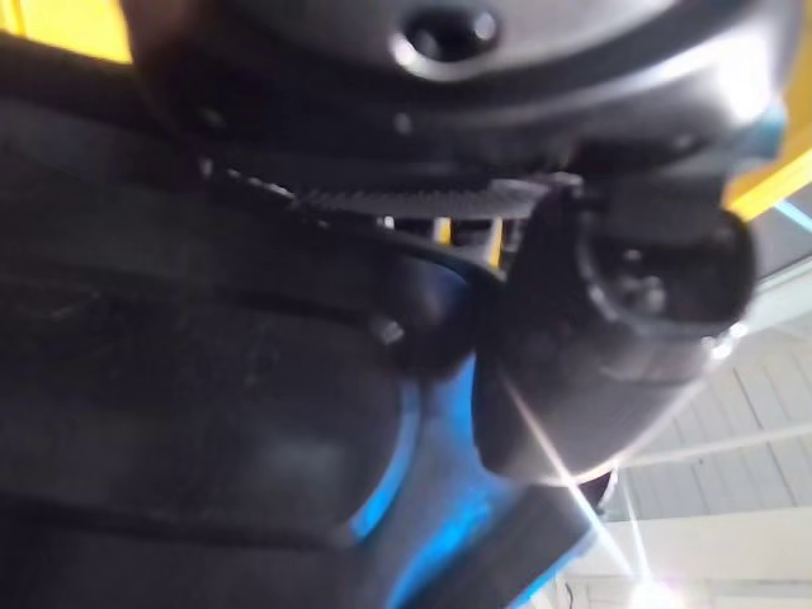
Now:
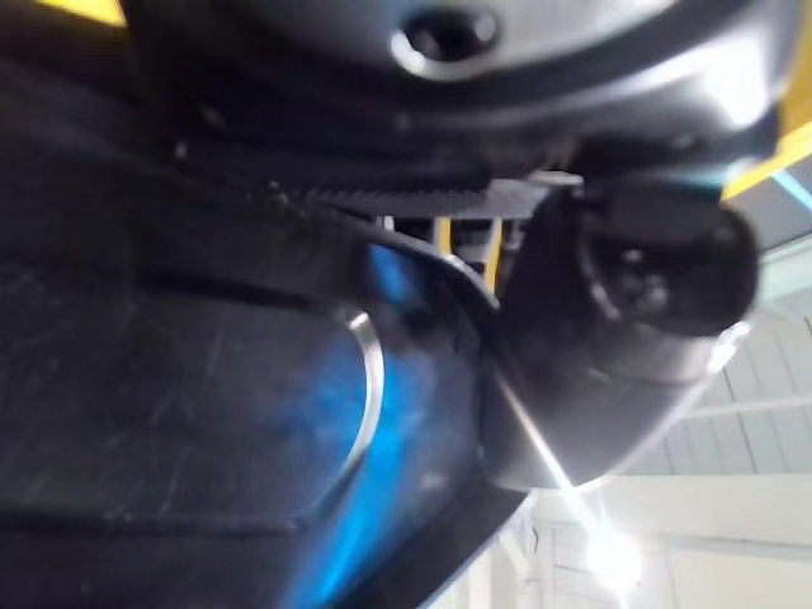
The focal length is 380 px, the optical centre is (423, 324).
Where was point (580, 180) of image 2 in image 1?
on the gripper
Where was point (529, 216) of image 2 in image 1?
on the gripper
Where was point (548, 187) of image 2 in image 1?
on the gripper
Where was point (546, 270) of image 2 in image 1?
on the gripper
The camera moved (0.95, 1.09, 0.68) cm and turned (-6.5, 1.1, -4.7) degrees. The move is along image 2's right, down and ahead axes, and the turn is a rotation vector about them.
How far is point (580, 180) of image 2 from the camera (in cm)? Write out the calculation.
Match in image 1: it moves with the camera, so can't triangulate
Depth ~ 5.5 cm
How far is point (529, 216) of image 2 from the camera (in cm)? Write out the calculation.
Match in image 1: it moves with the camera, so can't triangulate
Depth ~ 6.5 cm
